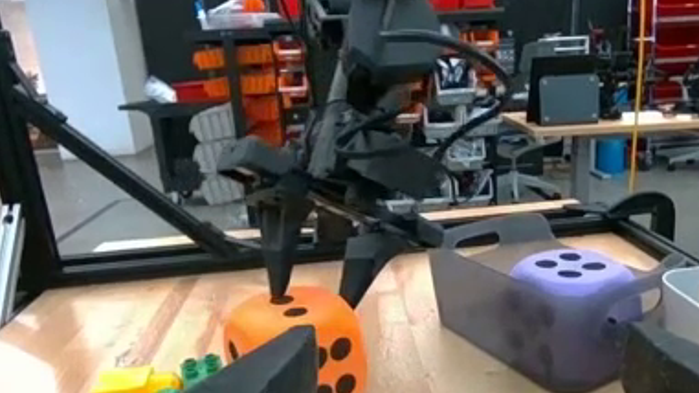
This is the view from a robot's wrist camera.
For the log: distance between the purple die @ (573,302) and the surface at (540,384)? Reply in plain English. Close to 8 centimetres.
The purple die @ (573,302) — depth? Reply in plain English. Roughly 39 centimetres from the viewpoint.
how far between the surface at (470,15) and the surface at (543,377)
Reply in plain English. Approximately 201 centimetres.
does the camera sit more than 18 centimetres from the surface at (543,377) Yes.
Can you estimate how far the surface at (571,370) is from the surface at (575,92)? Reply in plain English. Roughly 211 centimetres in a straight line.
Estimate the true distance between the surface at (90,112) and the surface at (232,10). Reply in plain English. ~264 centimetres
distance from camera to the surface at (90,112)? Reply in plain English. Roughly 479 centimetres.
Farther one, the surface at (540,384) or the surface at (470,15)? Reply in plain English. The surface at (470,15).
